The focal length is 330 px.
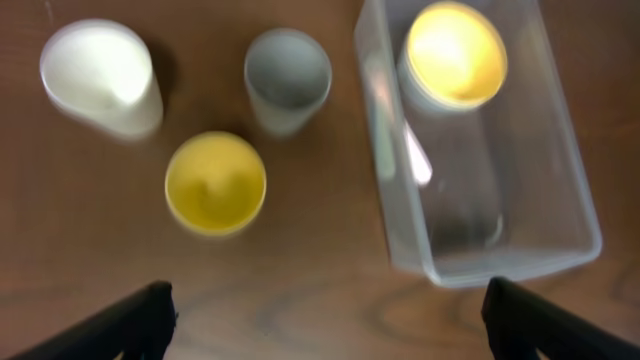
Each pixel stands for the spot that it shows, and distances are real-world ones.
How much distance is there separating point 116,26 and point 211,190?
20.9cm

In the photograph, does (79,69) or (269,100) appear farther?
(269,100)

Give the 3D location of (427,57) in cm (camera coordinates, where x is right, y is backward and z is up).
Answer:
(13.0, -40.0, 15.2)

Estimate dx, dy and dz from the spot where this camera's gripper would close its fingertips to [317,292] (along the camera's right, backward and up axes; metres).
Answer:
(-0.004, -0.240, -0.082)

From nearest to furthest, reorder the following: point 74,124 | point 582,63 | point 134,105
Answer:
point 134,105 < point 74,124 < point 582,63

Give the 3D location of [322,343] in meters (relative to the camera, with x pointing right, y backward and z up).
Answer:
(0.000, -0.326, -0.164)

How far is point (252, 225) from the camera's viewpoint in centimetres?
33.6

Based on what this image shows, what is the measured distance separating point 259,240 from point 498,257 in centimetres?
28.0

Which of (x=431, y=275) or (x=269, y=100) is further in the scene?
(x=269, y=100)

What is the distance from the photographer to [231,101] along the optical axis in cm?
36.0

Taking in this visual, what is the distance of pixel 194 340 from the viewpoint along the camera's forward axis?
0.30m

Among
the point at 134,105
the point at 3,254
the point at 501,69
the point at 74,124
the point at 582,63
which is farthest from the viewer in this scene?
the point at 582,63

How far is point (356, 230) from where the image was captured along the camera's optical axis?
1.181 feet

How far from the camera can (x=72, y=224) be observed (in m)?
0.30

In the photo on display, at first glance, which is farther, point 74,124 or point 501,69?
point 501,69

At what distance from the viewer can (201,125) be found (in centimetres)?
34.6

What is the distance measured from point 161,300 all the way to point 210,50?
342mm

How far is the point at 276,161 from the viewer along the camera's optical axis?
357mm

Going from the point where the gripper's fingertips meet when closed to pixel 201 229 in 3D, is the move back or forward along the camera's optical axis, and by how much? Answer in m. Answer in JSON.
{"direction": "forward", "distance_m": 0.157}

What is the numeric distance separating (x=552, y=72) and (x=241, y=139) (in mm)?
340

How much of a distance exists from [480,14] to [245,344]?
17.95 inches

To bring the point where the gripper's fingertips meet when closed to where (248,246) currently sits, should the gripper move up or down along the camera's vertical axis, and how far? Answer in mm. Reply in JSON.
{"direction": "down", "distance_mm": 33}

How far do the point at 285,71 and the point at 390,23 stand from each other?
6.46 inches

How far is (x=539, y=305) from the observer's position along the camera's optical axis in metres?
0.07

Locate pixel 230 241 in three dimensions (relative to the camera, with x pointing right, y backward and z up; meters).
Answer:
(-0.093, -0.328, -0.061)

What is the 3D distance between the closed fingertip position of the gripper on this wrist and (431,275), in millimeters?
190

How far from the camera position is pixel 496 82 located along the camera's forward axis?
0.37 m
